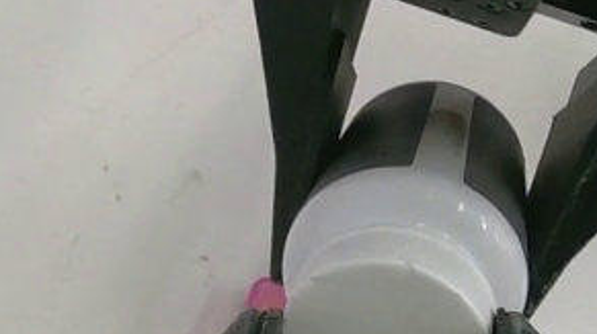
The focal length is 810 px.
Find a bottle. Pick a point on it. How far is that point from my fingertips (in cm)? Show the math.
Where the fingertips would meet: at (393, 331), depth ≈ 14.9 cm
Bottle: at (403, 251), depth ≈ 13.9 cm
Ahead = object depth - fingertip depth = 13.9 - 14.9 = -1.0 cm
Right of the fingertips ≈ 0.2 cm
Down from the fingertips ≈ -1.5 cm
Straight-line distance = √(ahead² + right² + down²) = √((-1.0)² + 0.2² + (-1.5)²) = 1.8 cm
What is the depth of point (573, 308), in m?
0.358
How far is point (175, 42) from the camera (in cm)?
39.5
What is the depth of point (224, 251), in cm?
34.5
